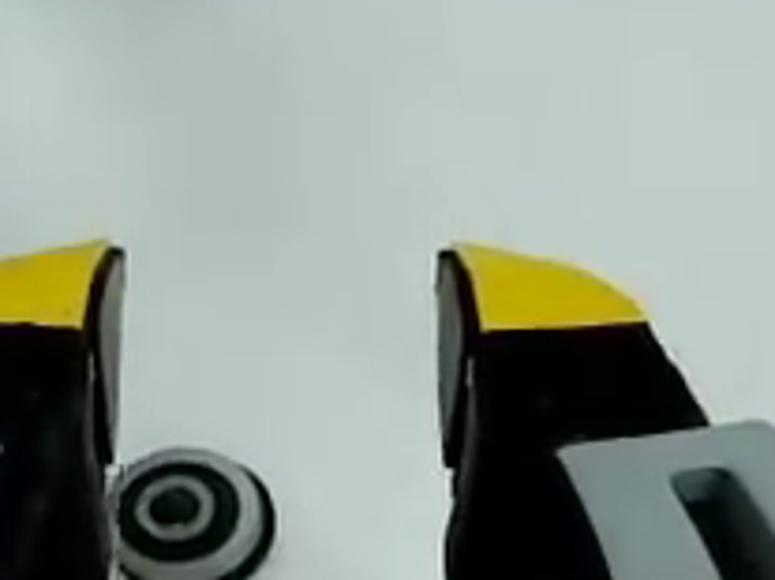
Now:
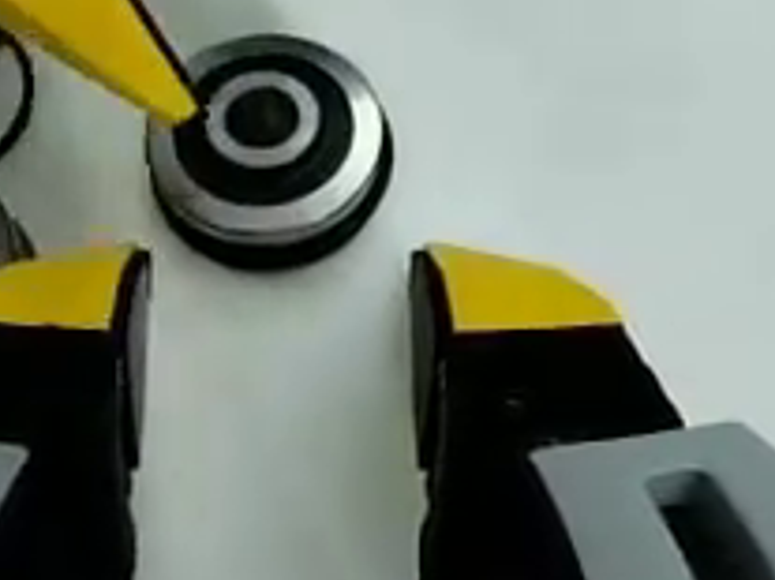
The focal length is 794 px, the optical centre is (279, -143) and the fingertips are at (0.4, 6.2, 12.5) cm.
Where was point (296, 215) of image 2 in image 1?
[209, 565]
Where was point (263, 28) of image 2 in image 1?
[167, 442]
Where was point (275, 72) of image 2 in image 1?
[180, 476]
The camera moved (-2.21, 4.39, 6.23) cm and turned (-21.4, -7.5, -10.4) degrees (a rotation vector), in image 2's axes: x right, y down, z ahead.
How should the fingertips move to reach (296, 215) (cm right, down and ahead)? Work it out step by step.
Same point in image 1: (209, 565)
Lens distortion: too large to triangulate
Depth by eye ≈ 11.6 cm
Right of the camera ≈ 0.3 cm
Down from the camera ≈ 5.6 cm
Offset = (right, down, depth) − fingertips = (0.3, 5.6, 11.6) − (0.4, 6.2, 12.5) = (-0.1, -0.6, -0.9) cm
Would the fingertips close on that exact spot? yes
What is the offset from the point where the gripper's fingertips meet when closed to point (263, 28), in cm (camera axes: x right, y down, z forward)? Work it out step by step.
Same point in image 1: (167, 442)
Lens distortion: too large to triangulate
Depth by eye ≈ 16.8 cm
Right of the camera = (x − centre x) × depth / focal length = (263 − 279) × 16.8 / 794 = -0.3 cm
Down from the camera = (y − centre y) × depth / focal length = (28 − (-143)) × 16.8 / 794 = 3.6 cm
Offset = (right, down, depth) − fingertips = (-0.3, 3.6, 16.8) − (0.4, 6.2, 12.5) = (-0.7, -2.6, 4.3) cm
Would the fingertips close on that exact spot? no
